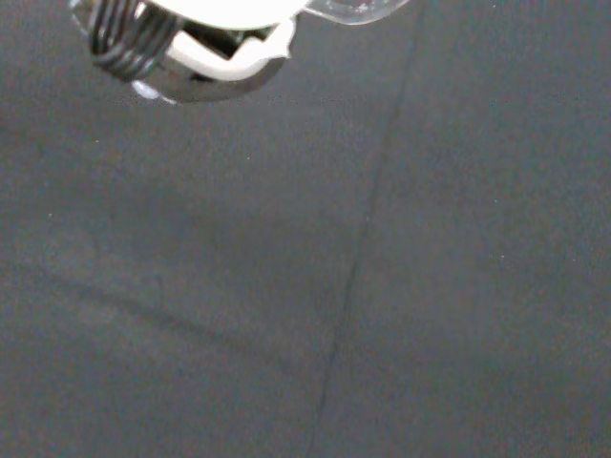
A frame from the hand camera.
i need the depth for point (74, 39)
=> 0.314 metres
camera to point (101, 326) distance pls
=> 0.262 metres
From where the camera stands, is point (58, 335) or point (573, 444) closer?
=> Point (58, 335)
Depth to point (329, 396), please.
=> 0.276 metres
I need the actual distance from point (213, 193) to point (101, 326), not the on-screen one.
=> 0.085 metres
